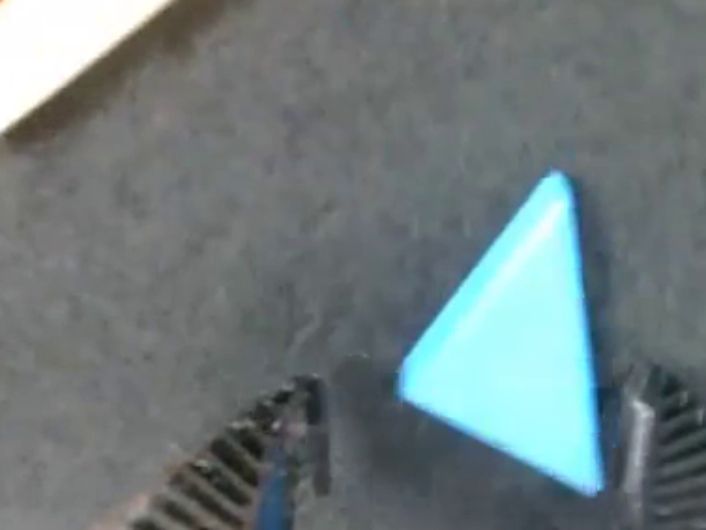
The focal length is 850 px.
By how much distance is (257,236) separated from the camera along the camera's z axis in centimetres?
12.1

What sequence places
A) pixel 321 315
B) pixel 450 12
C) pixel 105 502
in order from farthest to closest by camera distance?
pixel 105 502 > pixel 321 315 > pixel 450 12

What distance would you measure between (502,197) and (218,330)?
0.047 meters

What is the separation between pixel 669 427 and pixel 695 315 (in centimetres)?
1.9

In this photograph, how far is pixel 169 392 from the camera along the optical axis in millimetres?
136

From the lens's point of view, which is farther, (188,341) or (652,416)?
(188,341)

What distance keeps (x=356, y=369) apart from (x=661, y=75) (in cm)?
6.0

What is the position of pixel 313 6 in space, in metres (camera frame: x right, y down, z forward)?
(-0.005, -0.031, 0.105)

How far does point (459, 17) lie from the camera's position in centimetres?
10.3

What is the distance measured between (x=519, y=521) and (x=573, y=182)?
0.198ft

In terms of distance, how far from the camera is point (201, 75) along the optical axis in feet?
0.365

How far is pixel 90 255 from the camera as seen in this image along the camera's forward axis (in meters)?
0.126

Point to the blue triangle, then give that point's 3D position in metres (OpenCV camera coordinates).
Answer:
(515, 339), at (0.022, 0.010, 0.114)

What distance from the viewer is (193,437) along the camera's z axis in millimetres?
139

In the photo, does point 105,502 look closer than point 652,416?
No

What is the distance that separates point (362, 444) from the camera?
136 mm

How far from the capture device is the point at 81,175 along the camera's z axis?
0.120 m

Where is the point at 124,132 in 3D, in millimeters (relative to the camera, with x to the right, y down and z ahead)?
(-31, -18, 116)
